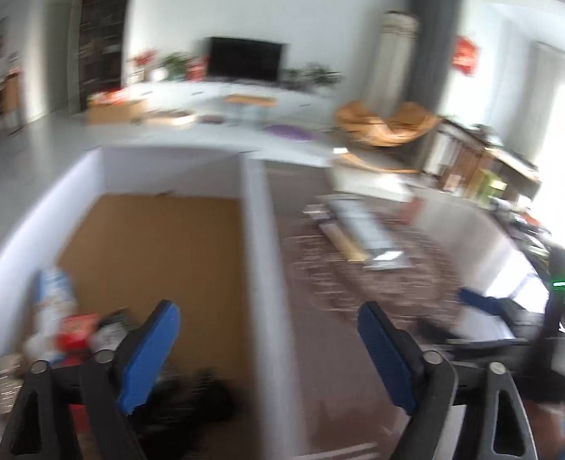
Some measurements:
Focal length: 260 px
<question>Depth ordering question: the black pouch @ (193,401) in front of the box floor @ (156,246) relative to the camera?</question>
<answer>yes</answer>
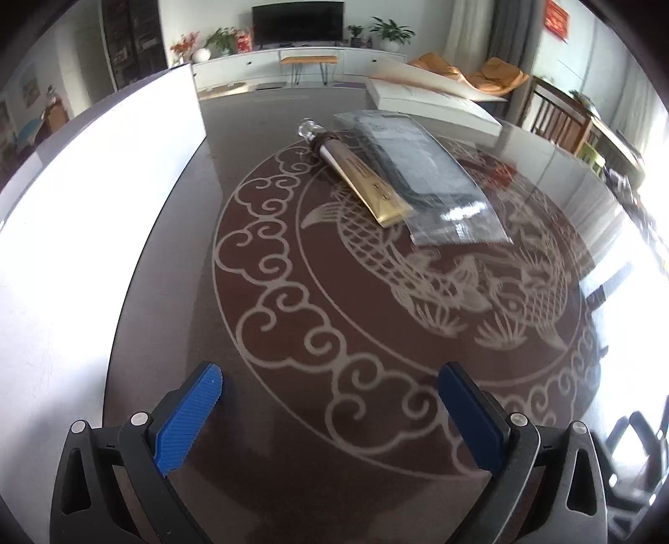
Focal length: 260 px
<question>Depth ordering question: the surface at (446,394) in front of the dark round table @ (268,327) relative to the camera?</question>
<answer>yes</answer>
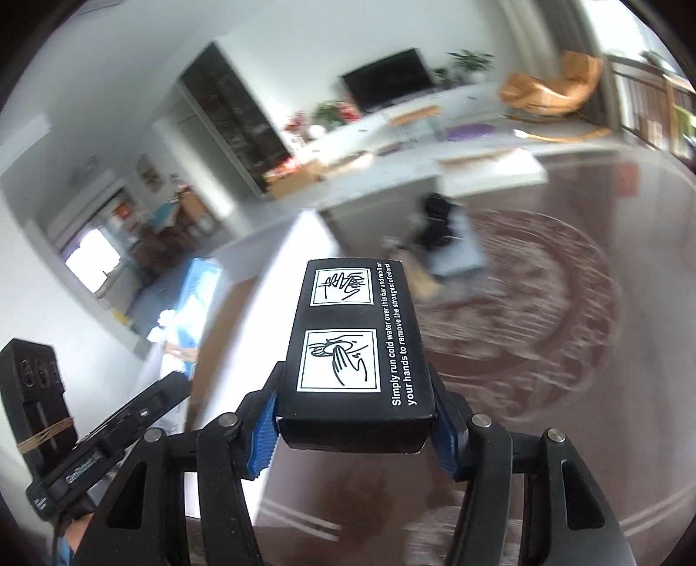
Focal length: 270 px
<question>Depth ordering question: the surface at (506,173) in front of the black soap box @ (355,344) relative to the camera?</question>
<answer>no</answer>
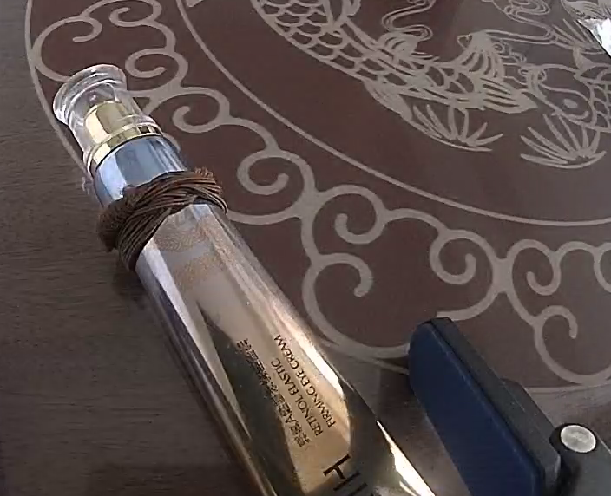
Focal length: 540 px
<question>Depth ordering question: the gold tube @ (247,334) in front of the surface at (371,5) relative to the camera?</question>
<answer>yes</answer>
